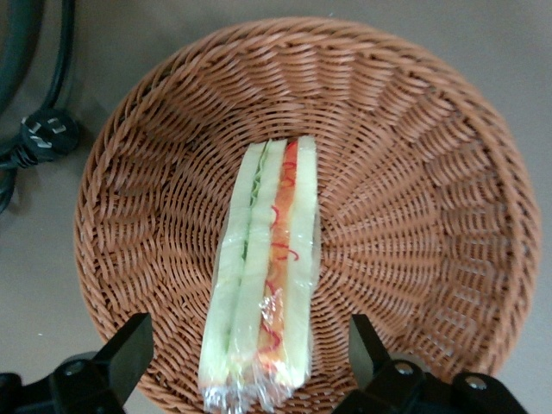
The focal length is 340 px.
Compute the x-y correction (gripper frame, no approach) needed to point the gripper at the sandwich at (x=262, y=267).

right: 0.4 cm, then up: 2.4 cm

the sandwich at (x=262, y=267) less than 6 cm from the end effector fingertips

yes

